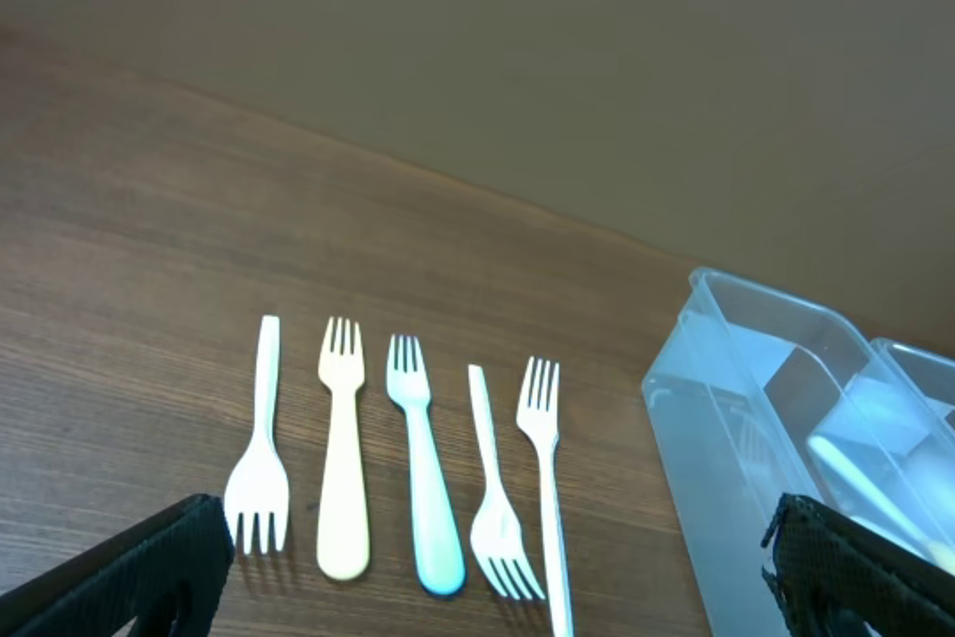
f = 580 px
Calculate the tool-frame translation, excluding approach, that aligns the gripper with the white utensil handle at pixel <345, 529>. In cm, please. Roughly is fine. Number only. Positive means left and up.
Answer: (7, -13)
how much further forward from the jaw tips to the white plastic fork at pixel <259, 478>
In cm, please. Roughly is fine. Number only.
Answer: 13
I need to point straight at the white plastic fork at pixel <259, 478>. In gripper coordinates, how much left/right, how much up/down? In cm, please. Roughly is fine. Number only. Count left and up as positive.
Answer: (11, -11)
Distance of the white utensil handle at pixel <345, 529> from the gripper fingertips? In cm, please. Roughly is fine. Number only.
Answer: 19
